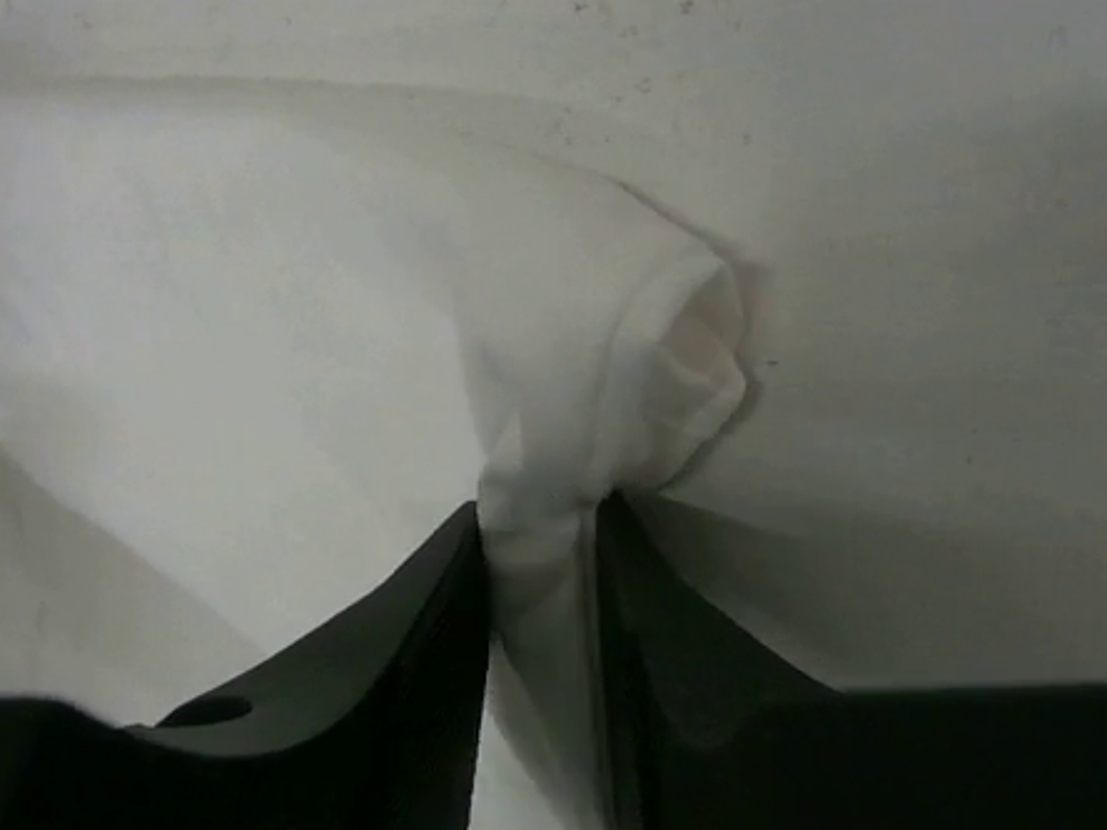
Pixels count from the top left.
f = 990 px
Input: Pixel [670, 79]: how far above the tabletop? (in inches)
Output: 0.0 inches
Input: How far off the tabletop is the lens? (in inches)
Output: 4.2 inches
